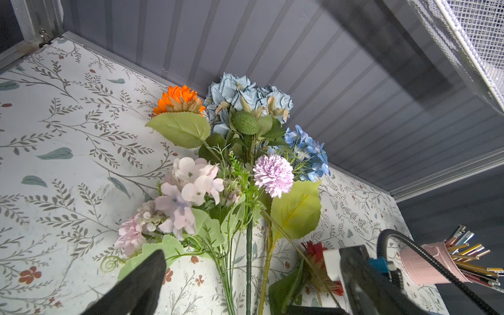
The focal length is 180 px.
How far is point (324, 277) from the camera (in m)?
0.293
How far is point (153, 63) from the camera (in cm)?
40.6
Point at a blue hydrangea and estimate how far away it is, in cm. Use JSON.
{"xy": [307, 148], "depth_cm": 39.3}
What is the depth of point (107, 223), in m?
0.228
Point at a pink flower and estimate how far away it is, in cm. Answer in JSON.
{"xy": [273, 175], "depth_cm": 24.9}
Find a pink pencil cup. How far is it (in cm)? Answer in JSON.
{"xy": [422, 272], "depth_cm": 49.7}
